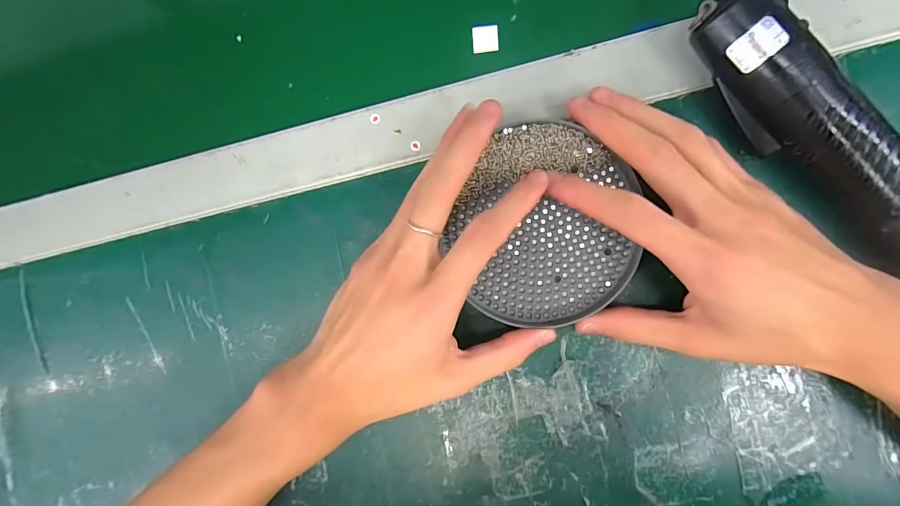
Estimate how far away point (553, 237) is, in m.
0.224
